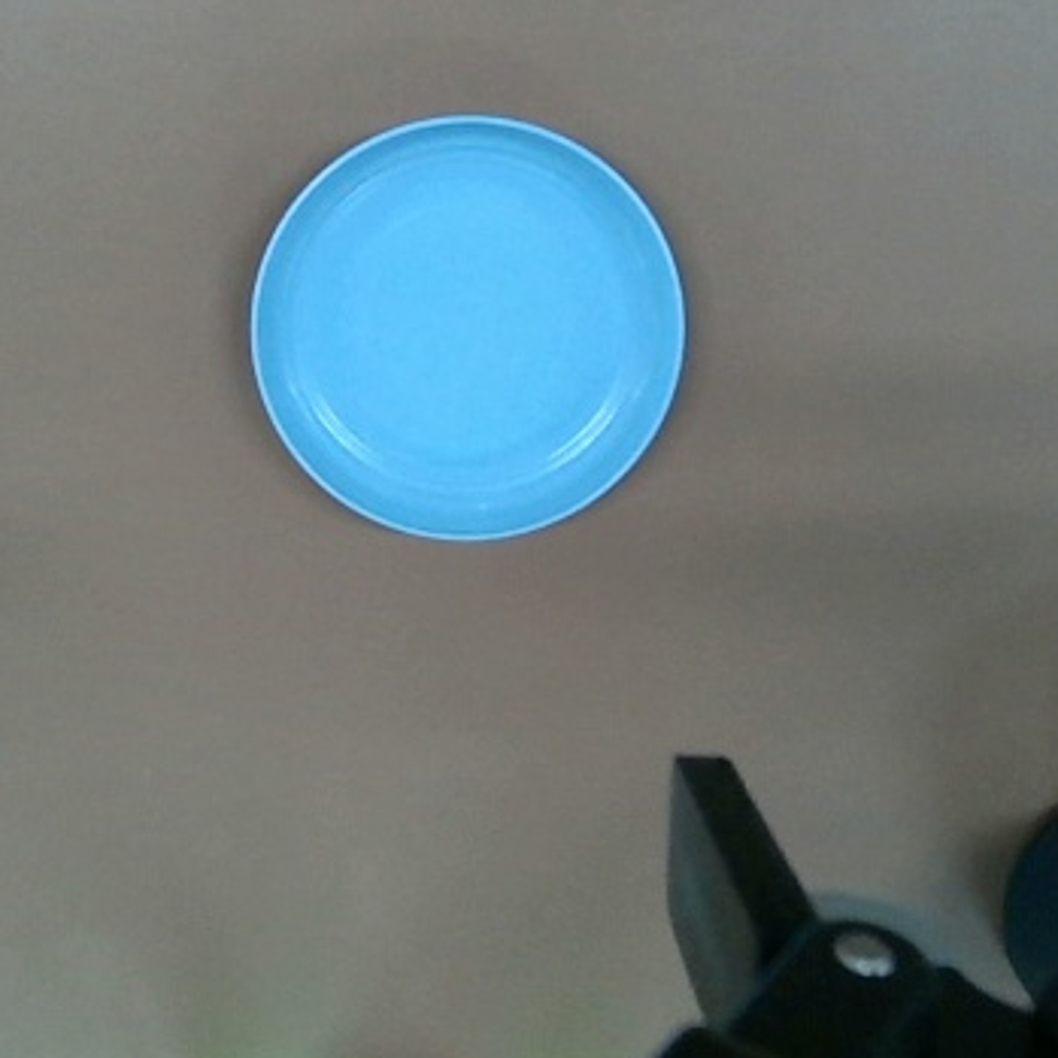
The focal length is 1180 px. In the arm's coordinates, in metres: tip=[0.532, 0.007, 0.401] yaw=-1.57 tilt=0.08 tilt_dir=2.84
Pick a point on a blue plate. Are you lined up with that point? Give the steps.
Blue plate: at (471, 292)
Spot straight below the gripper: (401, 325)
Error right in the picture ≈ 0.033 m
Error up in the picture ≈ 0.015 m
Picture right, in the arm's axes = (cos(yaw), sin(yaw)) = (cos(-1.57), sin(-1.57)) = (0.001, -1.000)
Picture up, in the arm's axes = (-sin(yaw), cos(yaw)) = (1.000, 0.001)
Move = error right · picture right + error up · picture up = 0.033 · (0.001, -1.000) + 0.015 · (1.000, 0.001) = (0.015, -0.033) m
Target = tip + move = (0.532, 0.007) + (0.015, -0.033) = (0.547, -0.026) m
Length of the move = √(0.015² + (-0.033)²) = 0.036 m
Lined up (within 0.02 m)? 0.036 ≥ 0.02, so no
